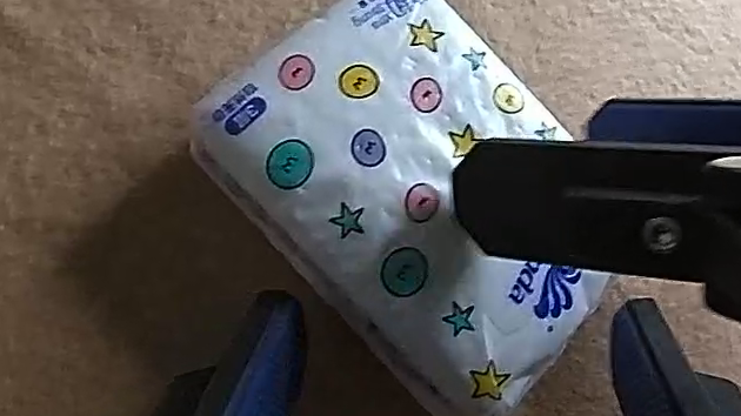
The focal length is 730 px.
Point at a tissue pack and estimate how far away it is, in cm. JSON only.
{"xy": [393, 193], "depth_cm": 11.9}
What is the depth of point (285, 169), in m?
0.115
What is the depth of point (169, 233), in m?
0.130
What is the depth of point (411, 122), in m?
0.126
